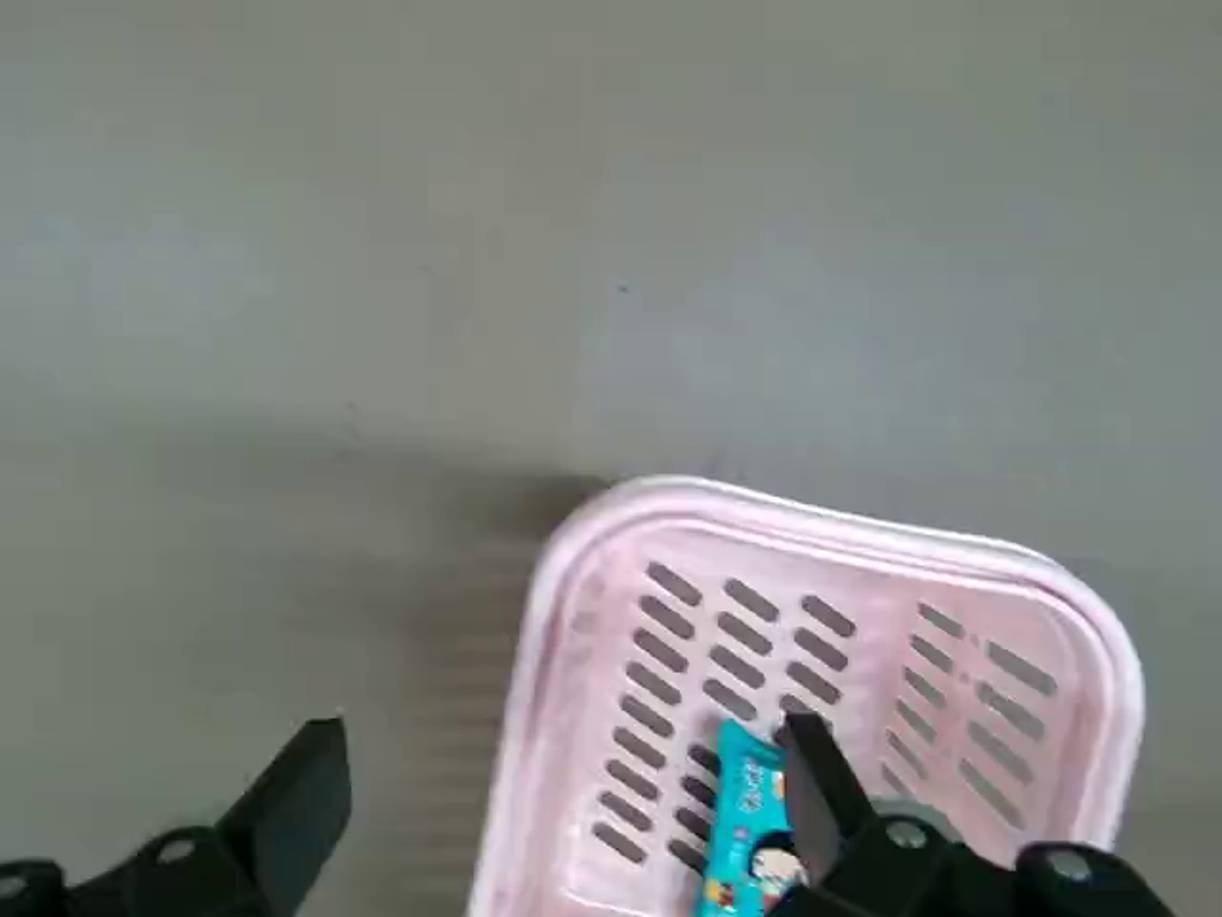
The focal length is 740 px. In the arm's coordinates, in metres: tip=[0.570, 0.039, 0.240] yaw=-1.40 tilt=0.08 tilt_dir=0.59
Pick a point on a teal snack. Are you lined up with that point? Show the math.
Teal snack: at (749, 831)
Spot straight below the gripper: (613, 545)
Offset right in the picture ≈ 0.067 m
Offset up in the picture ≈ -0.136 m
Picture right, in the arm's axes = (cos(yaw), sin(yaw)) = (cos(-1.40), sin(-1.40)) = (0.170, -0.985)
Picture up, in the arm's axes = (-sin(yaw), cos(yaw)) = (0.985, 0.170)
Move = offset right × picture right + offset up × picture up = 0.067 × (0.170, -0.985) + (-0.136) × (0.985, 0.170) = (-0.123, -0.089) m
New position = tip + move = (0.570, 0.039) + (-0.123, -0.089) = (0.447, -0.050) m
Length of the move = √((-0.123)² + (-0.089)²) = 0.152 m
Lined up (within 0.02 m)? 0.152 ≥ 0.02, so no
